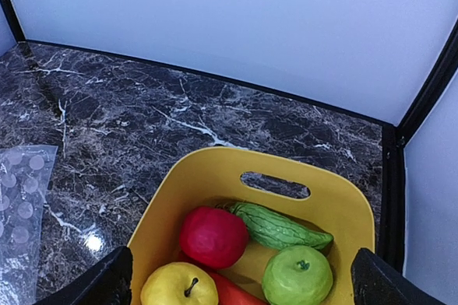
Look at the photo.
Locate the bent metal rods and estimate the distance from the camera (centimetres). I can't tell, because I don't see any bent metal rods.
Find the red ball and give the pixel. (x=213, y=236)
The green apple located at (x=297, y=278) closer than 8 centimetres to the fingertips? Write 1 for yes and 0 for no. 0
